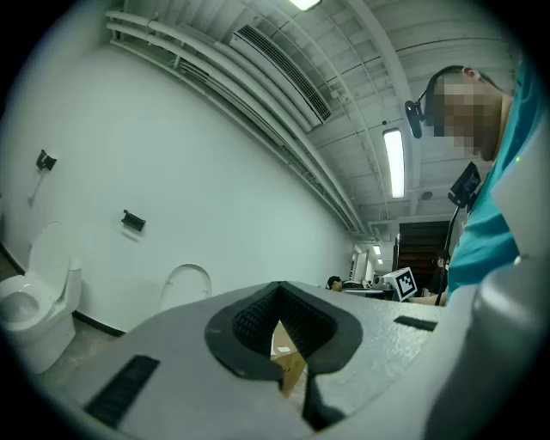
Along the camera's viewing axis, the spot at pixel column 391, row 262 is 385.0 cm out.
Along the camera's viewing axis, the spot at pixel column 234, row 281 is 124.7 cm out.
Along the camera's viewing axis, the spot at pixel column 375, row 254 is 402.8 cm out.
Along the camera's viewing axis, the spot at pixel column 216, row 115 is 118.8 cm out.
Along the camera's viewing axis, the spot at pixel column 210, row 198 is 116.0 cm out.
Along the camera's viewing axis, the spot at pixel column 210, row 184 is 116.0 cm out.
